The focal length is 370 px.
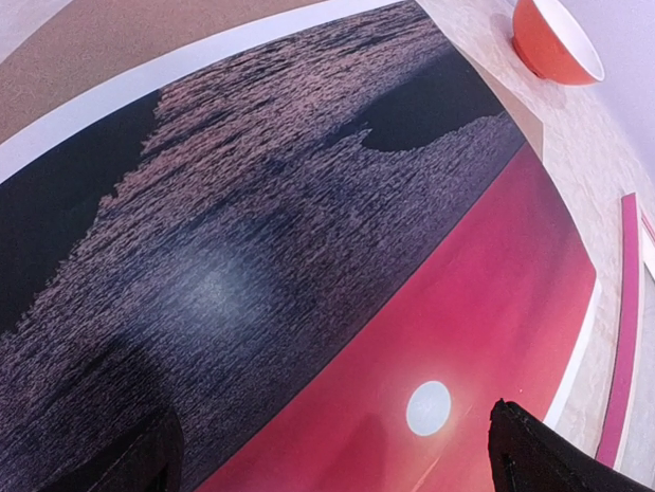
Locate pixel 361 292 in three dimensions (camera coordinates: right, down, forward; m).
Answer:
(0.014, 0.019, 0.155)

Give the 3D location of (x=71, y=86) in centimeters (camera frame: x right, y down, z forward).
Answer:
(-10.9, -6.8, 12.3)

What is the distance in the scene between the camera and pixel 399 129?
189 millimetres

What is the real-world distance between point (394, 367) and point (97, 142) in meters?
0.152

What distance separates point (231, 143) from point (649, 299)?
445mm

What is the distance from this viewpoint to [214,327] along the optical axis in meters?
0.127

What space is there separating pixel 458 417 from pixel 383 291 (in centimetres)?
7.3

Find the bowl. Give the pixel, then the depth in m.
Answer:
(556, 39), 0.239 m

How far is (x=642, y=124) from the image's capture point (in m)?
0.396

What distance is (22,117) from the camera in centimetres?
11.1

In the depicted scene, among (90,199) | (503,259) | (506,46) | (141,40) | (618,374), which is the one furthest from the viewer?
(506,46)

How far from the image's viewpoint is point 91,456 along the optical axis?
0.095 metres

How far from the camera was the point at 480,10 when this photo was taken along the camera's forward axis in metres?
0.298

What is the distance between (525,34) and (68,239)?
36.7cm

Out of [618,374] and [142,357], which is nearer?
[142,357]

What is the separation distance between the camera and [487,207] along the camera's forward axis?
20.2cm

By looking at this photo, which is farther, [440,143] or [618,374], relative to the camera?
[618,374]

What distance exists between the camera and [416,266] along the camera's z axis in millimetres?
170
